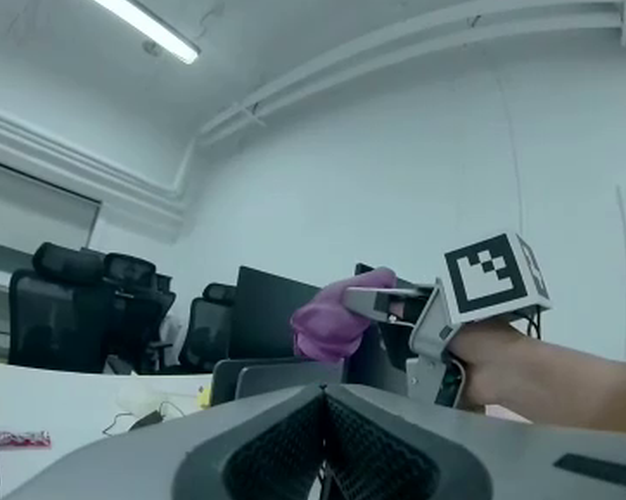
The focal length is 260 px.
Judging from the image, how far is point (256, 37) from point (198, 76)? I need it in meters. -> 0.85
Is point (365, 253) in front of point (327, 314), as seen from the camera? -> No.
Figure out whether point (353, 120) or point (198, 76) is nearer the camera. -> point (353, 120)
